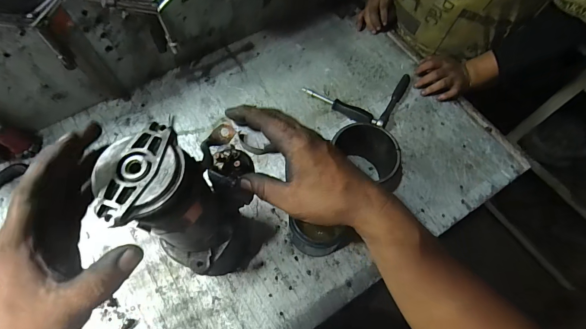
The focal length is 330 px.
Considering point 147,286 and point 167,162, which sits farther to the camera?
point 147,286

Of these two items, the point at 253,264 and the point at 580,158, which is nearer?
the point at 253,264

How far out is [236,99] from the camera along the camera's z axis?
0.676 m

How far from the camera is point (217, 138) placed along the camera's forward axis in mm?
353

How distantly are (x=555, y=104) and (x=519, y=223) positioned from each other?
0.781m

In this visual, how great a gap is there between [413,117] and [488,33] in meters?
0.205

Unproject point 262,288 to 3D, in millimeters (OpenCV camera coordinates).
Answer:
(-50, 200, 530)

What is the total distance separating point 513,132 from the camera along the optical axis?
991 millimetres

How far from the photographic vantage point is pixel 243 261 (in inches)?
21.30

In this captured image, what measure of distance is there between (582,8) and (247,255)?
677 millimetres

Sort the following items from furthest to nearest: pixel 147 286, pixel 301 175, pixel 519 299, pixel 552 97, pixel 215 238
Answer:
pixel 519 299, pixel 552 97, pixel 147 286, pixel 215 238, pixel 301 175

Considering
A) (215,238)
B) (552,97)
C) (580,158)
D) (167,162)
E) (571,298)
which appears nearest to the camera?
(167,162)

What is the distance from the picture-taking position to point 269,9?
0.697 meters

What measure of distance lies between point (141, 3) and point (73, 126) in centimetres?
31.5

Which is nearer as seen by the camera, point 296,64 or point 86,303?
point 86,303

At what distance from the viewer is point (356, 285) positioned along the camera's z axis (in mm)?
535

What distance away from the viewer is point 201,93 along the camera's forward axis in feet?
2.255

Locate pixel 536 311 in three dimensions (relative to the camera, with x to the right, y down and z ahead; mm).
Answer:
(981, 592, 1324)

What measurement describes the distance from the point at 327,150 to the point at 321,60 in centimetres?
46.1

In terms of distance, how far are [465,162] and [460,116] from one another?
0.102 m

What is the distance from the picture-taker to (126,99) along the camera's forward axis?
0.679 m

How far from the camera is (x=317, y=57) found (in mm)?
722

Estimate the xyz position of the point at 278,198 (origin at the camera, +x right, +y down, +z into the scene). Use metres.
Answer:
(-0.014, 0.032, 0.311)
